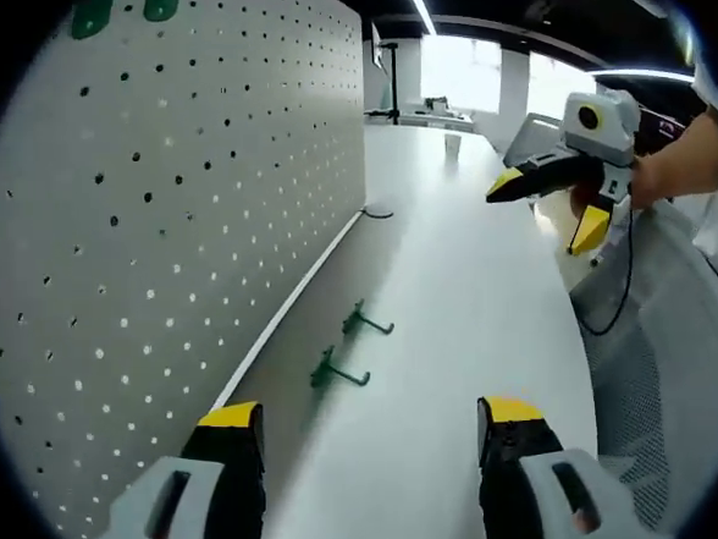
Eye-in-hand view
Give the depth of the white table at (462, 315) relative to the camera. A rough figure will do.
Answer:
26 cm
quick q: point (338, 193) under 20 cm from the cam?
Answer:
No
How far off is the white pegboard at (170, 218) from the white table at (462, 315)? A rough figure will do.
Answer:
28 cm
